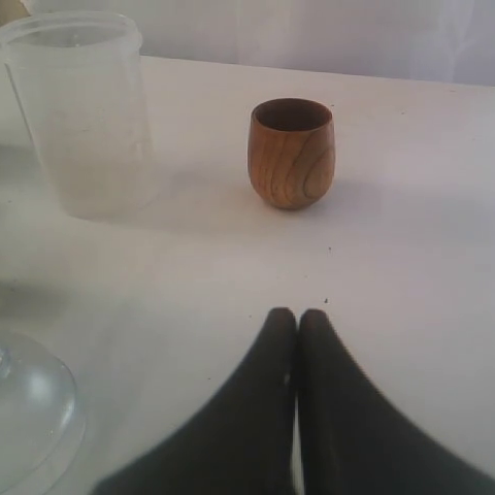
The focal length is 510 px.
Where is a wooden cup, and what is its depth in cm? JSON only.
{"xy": [291, 154], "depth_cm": 39.5}
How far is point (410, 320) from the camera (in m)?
0.340
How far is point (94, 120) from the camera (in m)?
0.380
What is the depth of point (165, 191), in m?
0.469
